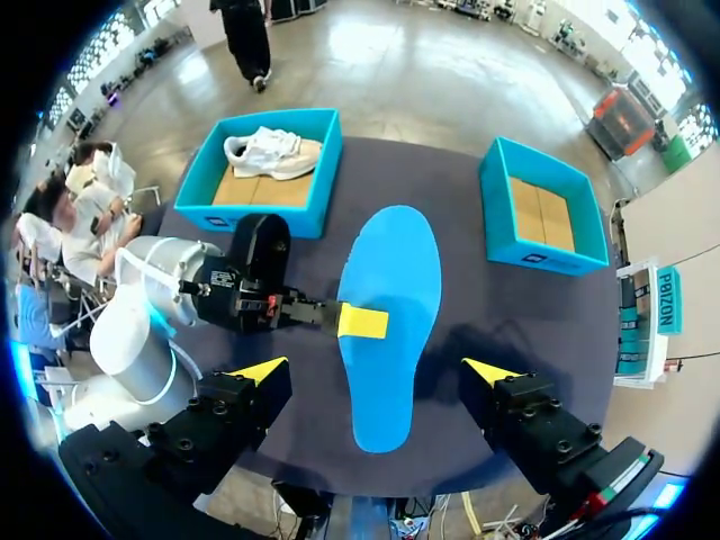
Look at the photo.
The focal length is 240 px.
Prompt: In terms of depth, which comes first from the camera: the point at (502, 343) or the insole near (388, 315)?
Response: insole near (388, 315)

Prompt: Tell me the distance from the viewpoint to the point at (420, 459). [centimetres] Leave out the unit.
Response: 43.8

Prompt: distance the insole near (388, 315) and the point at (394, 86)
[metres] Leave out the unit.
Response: 2.408

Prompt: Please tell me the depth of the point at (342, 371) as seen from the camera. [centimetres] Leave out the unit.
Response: 48.2

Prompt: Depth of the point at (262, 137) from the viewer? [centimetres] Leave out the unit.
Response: 47.5

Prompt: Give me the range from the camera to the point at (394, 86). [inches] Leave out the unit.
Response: 67.6

